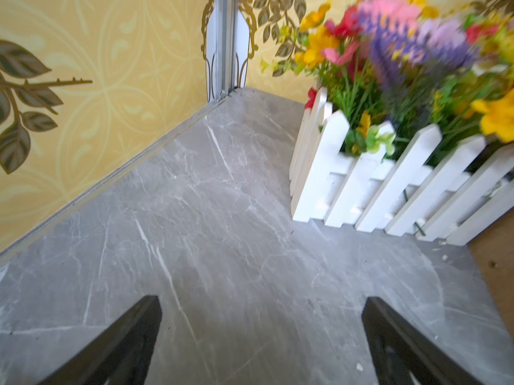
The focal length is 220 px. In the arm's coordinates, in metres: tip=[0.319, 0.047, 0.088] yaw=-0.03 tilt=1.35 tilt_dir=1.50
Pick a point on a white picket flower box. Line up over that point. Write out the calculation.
White picket flower box: at (382, 187)
Where the gripper would land: (241, 362)
Gap right in the picture: about 0.122 m
Gap up in the picture: about 0.116 m
Picture right, in the arm's axes = (cos(yaw), sin(yaw)) = (cos(-0.03), sin(-0.03)) = (1.000, -0.030)
Picture up, in the arm's axes = (-sin(yaw), cos(yaw)) = (0.030, 1.000)
Move = gap right * picture right + gap up * picture up = 0.122 * (1.000, -0.030) + 0.116 * (0.030, 1.000) = (0.125, 0.112) m
Target = tip + move = (0.319, 0.047) + (0.125, 0.112) = (0.444, 0.159) m
Distance to move = sqrt(0.125^2 + 0.112^2) = 0.168 m
Lined up already (within 0.02 m)? 0.168 >= 0.02, so no
